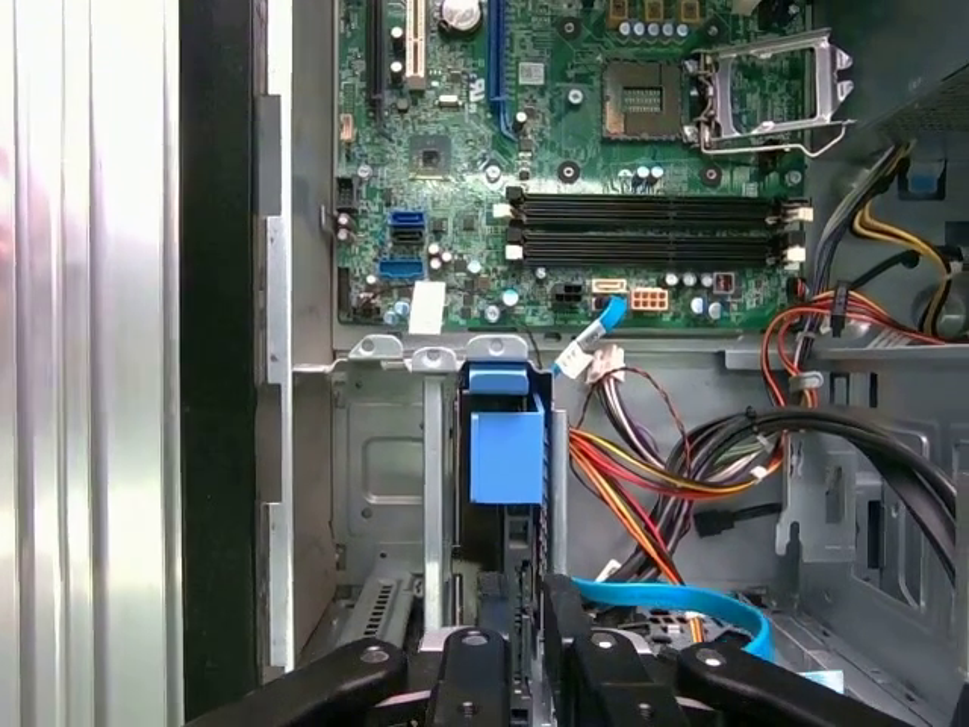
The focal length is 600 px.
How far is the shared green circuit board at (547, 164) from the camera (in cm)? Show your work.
Physical size ≈ 24.1 cm
Opposite edges: (338, 163), (803, 166)
Size in pixels = sqrt((803 - 338)^2 + (166 - 163)^2) = 465 px
Distance = focal length * physical size / size in pixels = 600 * 24.1 / 465 = 31.1 cm
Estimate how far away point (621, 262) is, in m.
0.304
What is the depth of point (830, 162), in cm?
32.2
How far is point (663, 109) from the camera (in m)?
0.307
